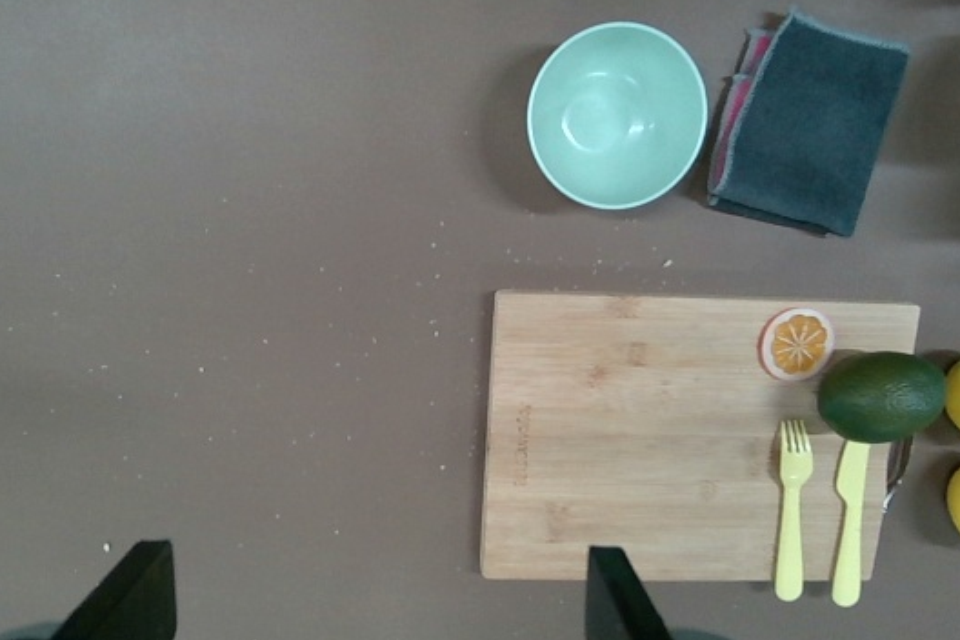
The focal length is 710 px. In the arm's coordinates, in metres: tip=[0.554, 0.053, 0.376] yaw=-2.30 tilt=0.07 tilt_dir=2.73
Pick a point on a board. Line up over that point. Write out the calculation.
Board: at (648, 431)
Where the gripper would land: (404, 297)
Gap right in the image ≈ 0.188 m
Gap up in the image ≈ -0.108 m
Image right, in the arm's axes = (cos(yaw), sin(yaw)) = (cos(-2.30), sin(-2.30)) = (-0.666, -0.746)
Image up, in the arm's axes = (-sin(yaw), cos(yaw)) = (0.746, -0.666)
Move = gap right × image right + gap up × image up = 0.188 × (-0.666, -0.746) + (-0.108) × (0.746, -0.666) = (-0.206, -0.068) m
Goal = tip + move = (0.554, 0.053) + (-0.206, -0.068) = (0.348, -0.015) m
Length of the move = √((-0.206)² + (-0.068)²) = 0.217 m
Lined up already (within 0.02 m)? 0.217 ≥ 0.02, so no
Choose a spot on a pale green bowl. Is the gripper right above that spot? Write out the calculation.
Pale green bowl: at (619, 115)
Where the gripper would land: (404, 297)
Gap right in the image ≈ 0.155 m
Gap up in the image ≈ 0.130 m
Image right, in the arm's axes = (cos(yaw), sin(yaw)) = (cos(-2.30), sin(-2.30)) = (-0.666, -0.746)
Image up, in the arm's axes = (-sin(yaw), cos(yaw)) = (0.746, -0.666)
Move = gap right × image right + gap up × image up = 0.155 × (-0.666, -0.746) + 0.130 × (0.746, -0.666) = (-0.006, -0.202) m
Goal = tip + move = (0.554, 0.053) + (-0.006, -0.202) = (0.548, -0.149) m
Length of the move = √((-0.006)² + (-0.202)²) = 0.202 m
Lined up (within 0.02 m)? 0.202 ≥ 0.02, so no
